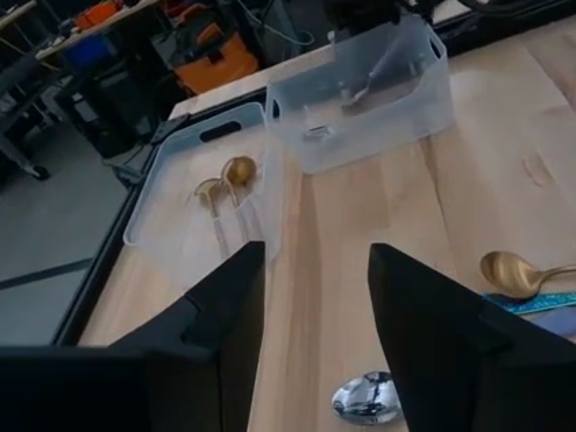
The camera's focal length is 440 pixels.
Scanning the photo from the right edge inward, does the gold spoon near column 509, row 273 show up earlier than the silver spoon near column 365, row 404?
1. no 2. yes
Answer: 2
If the image is read out row by row starting from the top, is the gold spoon near column 509, row 273 reached after the silver spoon near column 365, row 404?
1. no 2. yes
Answer: 1
From the camera's view, is it untrue that the gold spoon near column 509, row 273 is not to the right of the silver spoon near column 365, row 404?
1. no 2. yes
Answer: 2
With a gradient filter shading the upper part of the frame, which of the gold spoon near column 509, row 273 or the silver spoon near column 365, row 404 receives heavier shading?
1. the silver spoon 2. the gold spoon
Answer: 2
